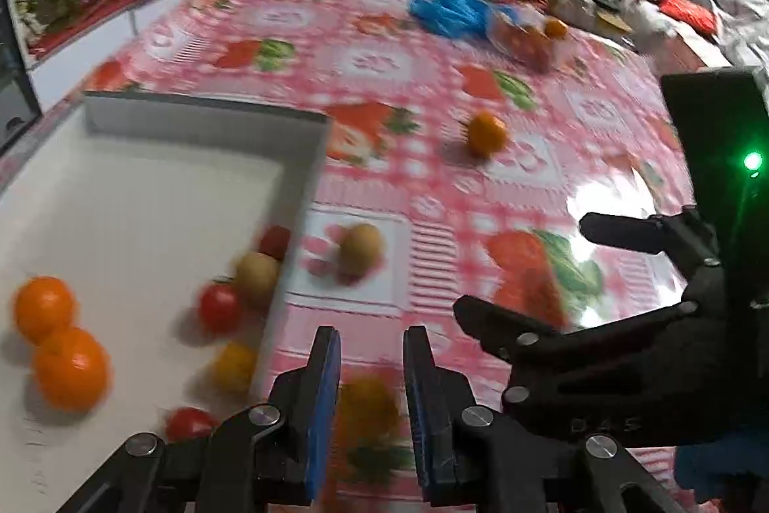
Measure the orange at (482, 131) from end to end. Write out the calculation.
Real size ≈ 3.3 cm
Edge pixels: (472, 116), (496, 152)
Size in pixels = √((496 - 472)² + (152 - 116)²) = 43 px
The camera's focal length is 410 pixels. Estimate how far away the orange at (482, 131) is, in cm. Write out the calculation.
Distance = focal length × real size / size in pixels = 410 × 3.3 / 43 = 31.5 cm
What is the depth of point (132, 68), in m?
0.32
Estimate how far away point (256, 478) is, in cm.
6.3
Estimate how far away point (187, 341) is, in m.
0.18
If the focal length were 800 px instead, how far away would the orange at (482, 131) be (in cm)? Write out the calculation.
Distance = focal length × real size / size in pixels = 800 × 3.3 / 43 = 61.4 cm
